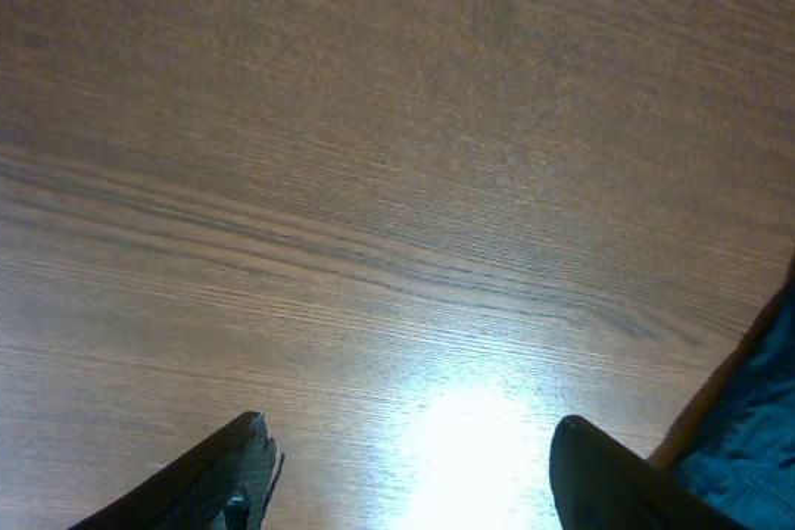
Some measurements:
1. how far to the navy garment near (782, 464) from the fingertips
Use millimetres. Tell me briefly.
Approximately 394 mm.
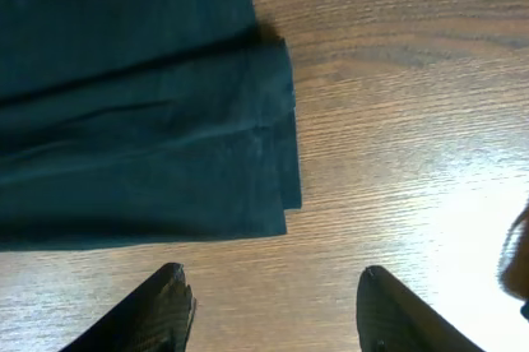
2. how far to the navy garment near (80, 98) from the fingertips
Use millimetres. Tell me briefly.
Approximately 184 mm.
